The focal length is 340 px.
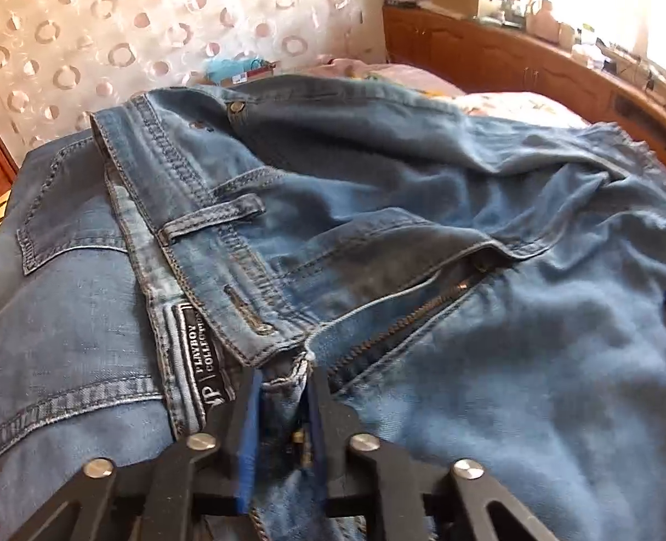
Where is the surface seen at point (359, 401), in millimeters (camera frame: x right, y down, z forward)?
(12, 53, 132)

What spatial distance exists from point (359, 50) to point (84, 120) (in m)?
1.684

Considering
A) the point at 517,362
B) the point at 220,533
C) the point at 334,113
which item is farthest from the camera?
the point at 334,113

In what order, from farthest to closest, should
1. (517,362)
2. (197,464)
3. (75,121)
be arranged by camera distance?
(75,121) → (517,362) → (197,464)

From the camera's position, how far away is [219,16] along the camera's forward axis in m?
1.389

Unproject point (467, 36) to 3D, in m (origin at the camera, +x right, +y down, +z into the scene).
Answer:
(0.741, -1.203, 1.345)

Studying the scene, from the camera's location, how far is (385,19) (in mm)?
1748

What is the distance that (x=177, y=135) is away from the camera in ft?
0.611

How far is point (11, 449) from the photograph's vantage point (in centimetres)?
7.1

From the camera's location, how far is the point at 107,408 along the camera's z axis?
0.322ft

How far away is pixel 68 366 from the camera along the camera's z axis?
9.9cm

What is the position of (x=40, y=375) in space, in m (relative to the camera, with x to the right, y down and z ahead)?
(-0.114, 0.040, 0.092)

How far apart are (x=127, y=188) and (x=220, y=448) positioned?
162mm

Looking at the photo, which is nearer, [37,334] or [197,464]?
[197,464]

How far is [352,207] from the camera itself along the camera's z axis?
187mm

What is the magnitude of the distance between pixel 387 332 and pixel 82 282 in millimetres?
141

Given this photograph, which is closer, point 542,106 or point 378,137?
point 378,137

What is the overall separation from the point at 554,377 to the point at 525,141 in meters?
0.200

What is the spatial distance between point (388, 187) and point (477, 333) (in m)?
0.103

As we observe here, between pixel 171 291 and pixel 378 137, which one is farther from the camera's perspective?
pixel 378 137

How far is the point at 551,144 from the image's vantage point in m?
0.228

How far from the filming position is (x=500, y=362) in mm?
145
